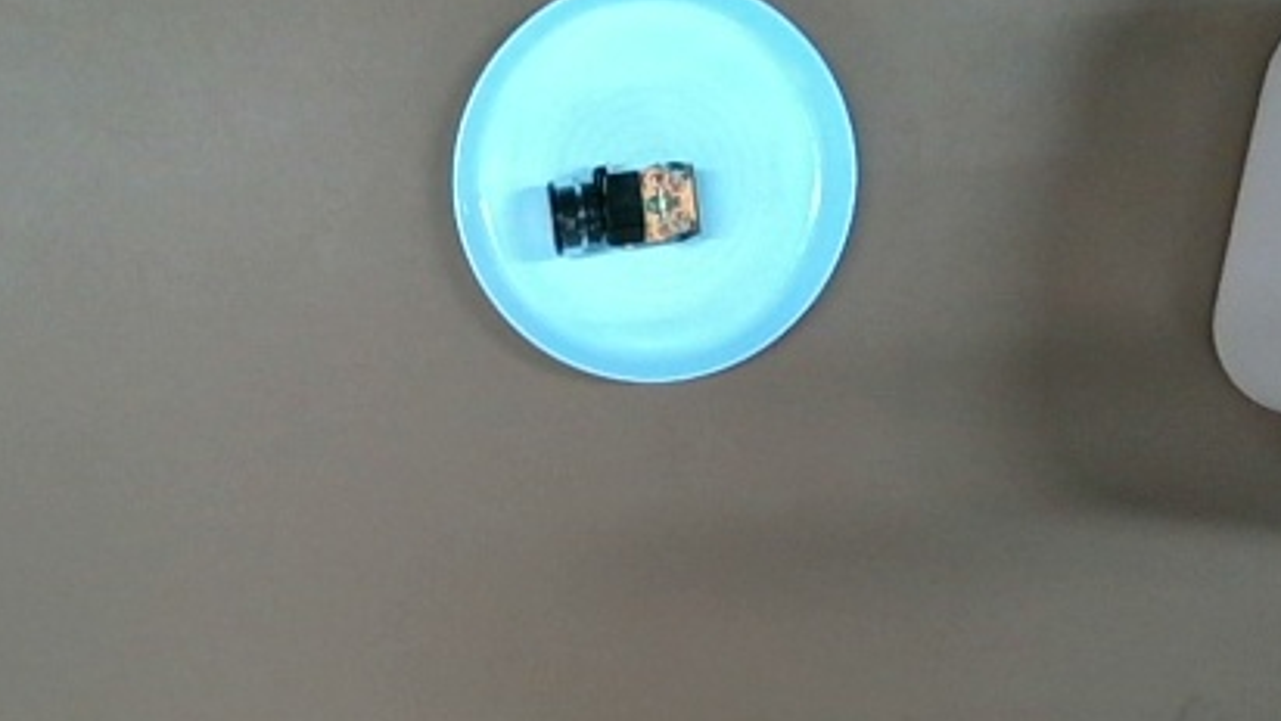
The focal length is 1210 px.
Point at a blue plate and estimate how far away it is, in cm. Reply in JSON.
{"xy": [635, 69], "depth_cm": 56.0}
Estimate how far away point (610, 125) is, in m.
0.565
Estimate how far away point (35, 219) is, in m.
0.578
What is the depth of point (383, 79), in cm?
56.7
